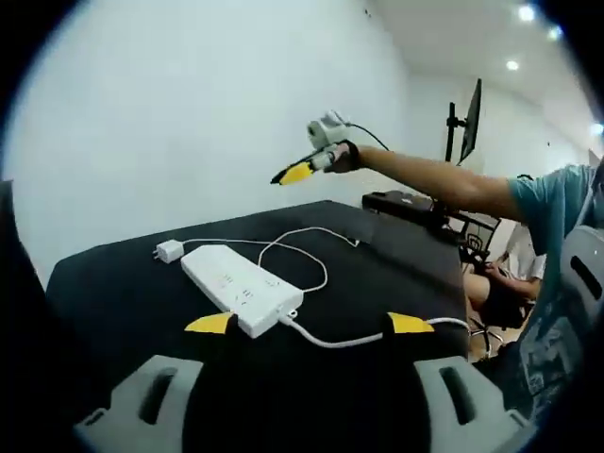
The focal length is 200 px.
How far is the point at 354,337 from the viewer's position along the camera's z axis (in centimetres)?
23.1

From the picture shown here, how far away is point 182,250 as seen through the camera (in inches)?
13.91

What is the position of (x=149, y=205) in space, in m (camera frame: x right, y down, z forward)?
(-0.408, -0.058, 0.402)

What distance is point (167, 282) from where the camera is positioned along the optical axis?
27.2cm

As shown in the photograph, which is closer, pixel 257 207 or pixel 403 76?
pixel 257 207

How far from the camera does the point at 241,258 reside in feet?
1.116

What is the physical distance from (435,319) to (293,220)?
52.8 centimetres

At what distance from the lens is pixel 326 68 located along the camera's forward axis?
0.726 metres

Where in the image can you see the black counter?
(113, 283)

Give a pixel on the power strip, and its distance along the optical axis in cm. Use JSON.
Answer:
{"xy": [241, 291], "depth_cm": 24.7}

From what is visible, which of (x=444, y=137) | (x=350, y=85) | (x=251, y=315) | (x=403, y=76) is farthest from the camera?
(x=444, y=137)

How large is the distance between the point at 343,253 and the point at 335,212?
38.5 cm

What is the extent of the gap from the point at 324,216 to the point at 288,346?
1.931ft

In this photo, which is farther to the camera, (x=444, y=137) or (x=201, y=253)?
(x=444, y=137)

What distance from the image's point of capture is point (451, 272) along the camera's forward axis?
41.8 centimetres

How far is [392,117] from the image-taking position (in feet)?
4.965

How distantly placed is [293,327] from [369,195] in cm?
139.7

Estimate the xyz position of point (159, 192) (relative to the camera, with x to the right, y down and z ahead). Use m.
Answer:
(-0.384, -0.091, 0.418)

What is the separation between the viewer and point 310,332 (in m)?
0.236
